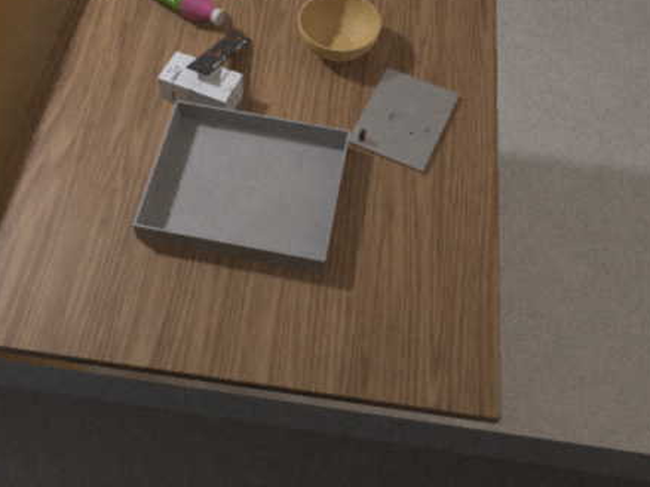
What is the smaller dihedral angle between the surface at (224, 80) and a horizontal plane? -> 0°.
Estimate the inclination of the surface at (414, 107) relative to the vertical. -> 90°.
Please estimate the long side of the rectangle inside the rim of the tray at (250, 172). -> 0.317 m.
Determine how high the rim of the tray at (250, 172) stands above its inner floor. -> 0.042 m.
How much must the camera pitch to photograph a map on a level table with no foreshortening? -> 30°.
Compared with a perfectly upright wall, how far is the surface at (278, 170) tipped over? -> 90°.
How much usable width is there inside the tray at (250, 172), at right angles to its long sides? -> 0.268 m.
